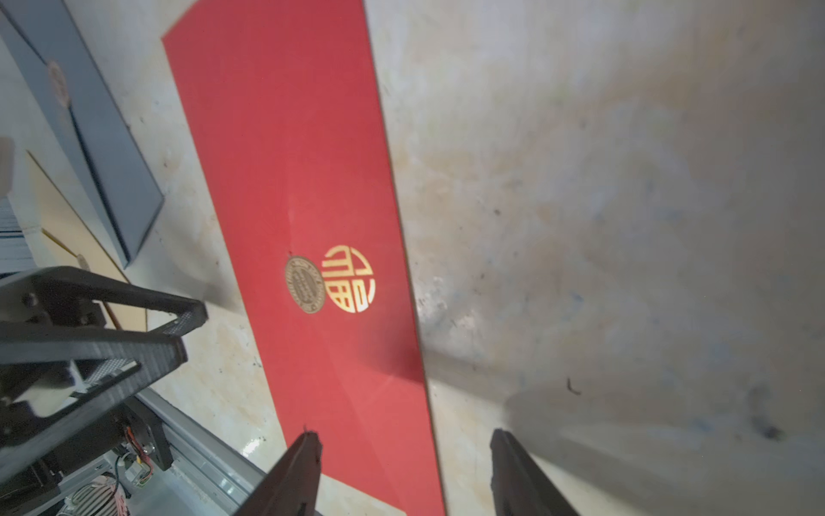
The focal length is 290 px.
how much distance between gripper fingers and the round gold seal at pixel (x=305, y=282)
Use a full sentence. Distance from the claw tips to the round gold seal at pixel (x=305, y=282) is estimated at 0.073 m.
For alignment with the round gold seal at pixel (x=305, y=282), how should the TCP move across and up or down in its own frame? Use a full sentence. The sideways and vertical offset from the gripper's axis to the round gold seal at pixel (x=305, y=282) is 0.046 m to the left and 0.028 m up.
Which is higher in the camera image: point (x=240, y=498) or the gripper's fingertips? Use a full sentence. The gripper's fingertips are higher in the camera image.
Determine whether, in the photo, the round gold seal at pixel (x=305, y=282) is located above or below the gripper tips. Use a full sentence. In the photo, the round gold seal at pixel (x=305, y=282) is above the gripper tips.
